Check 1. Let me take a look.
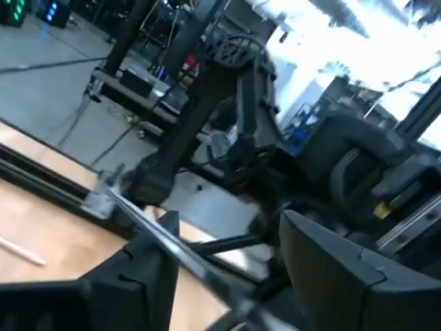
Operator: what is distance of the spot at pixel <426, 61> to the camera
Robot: 158.1in.
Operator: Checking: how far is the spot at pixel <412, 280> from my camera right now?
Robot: 2.4in.
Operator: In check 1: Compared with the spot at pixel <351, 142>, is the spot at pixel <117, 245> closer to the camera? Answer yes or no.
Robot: No.
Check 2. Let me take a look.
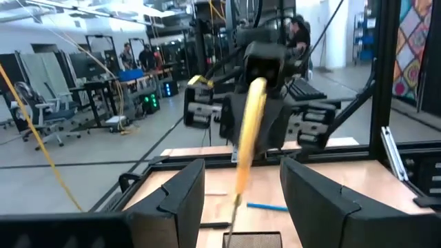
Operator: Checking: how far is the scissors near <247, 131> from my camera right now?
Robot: 7.6in.
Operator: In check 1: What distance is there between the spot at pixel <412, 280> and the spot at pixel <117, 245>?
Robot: 22.6in.
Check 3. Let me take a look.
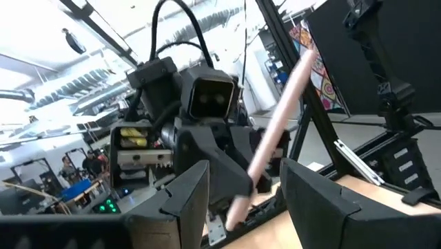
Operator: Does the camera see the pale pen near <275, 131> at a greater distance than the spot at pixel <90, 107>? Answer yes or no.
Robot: No.
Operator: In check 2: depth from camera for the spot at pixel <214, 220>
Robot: 20.6in.
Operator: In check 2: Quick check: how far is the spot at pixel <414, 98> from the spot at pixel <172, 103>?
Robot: 186.7in.
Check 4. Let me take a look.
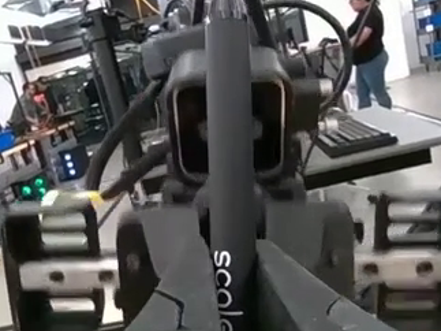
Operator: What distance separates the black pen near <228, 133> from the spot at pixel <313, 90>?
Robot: 3.8in.
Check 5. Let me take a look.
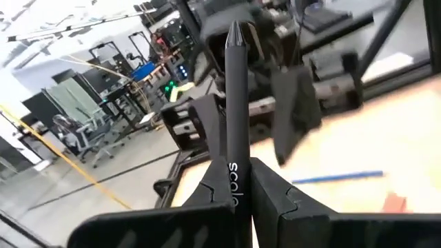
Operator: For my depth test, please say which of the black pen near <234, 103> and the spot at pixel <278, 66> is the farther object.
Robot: The spot at pixel <278, 66>.
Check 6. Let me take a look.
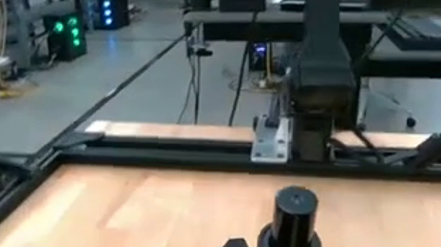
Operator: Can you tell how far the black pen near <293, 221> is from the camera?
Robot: 3.0in.
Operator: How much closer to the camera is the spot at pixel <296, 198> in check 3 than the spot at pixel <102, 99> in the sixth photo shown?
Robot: 140.0in.
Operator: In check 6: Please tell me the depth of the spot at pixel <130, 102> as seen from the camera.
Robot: 143.9in.
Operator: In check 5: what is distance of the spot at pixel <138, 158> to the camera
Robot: 136.6in.
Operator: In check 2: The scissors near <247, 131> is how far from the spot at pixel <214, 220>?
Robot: 15.6in.
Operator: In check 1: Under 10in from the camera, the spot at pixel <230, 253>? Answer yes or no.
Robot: No.
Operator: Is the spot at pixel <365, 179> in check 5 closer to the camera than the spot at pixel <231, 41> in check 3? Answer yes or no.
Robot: Yes.
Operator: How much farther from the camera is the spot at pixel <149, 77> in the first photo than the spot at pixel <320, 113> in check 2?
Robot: 31.4in.
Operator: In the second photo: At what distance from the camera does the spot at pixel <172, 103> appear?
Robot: 223.4in.
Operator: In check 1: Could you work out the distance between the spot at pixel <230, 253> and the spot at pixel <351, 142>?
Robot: 23.2in.
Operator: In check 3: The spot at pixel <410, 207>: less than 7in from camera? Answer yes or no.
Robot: No.
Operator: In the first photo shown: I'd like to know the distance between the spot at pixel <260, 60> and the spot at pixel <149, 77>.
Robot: 29.3in.
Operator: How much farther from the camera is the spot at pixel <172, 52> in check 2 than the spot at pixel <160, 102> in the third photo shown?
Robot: 207.4in.
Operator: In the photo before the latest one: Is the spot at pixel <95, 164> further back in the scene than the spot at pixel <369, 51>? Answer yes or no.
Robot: Yes.
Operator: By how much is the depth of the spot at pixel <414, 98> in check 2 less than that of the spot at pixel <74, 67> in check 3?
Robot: 37.2in.
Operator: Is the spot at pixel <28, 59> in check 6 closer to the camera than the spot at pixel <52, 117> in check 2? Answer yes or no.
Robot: No.
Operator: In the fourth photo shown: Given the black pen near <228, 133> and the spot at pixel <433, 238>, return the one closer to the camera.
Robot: The black pen near <228, 133>.
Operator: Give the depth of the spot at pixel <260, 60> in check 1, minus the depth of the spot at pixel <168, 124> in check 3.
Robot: 6.2in.
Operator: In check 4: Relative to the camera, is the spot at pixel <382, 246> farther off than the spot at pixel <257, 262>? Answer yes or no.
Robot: Yes.
